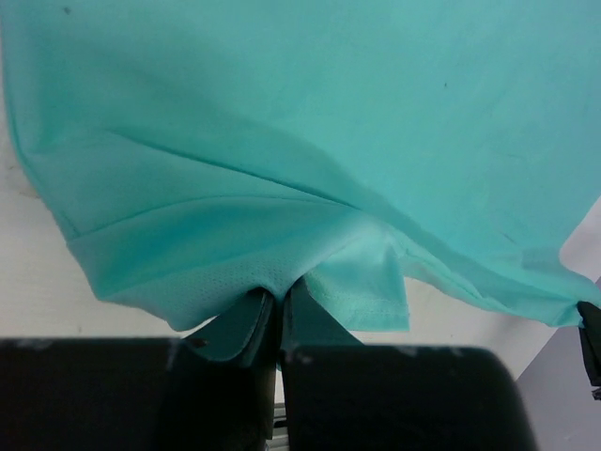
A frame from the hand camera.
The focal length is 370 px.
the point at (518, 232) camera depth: 38cm
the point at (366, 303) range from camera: 17cm
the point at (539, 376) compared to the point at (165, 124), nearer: the point at (165, 124)
